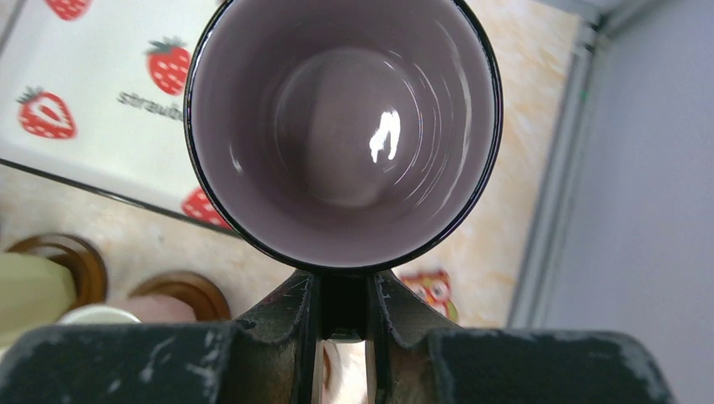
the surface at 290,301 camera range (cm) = 9
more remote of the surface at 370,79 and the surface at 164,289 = surface at 164,289
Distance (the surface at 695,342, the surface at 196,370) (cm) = 35
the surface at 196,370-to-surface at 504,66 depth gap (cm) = 40
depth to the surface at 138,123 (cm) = 38
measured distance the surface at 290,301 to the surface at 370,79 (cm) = 9
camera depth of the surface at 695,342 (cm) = 25
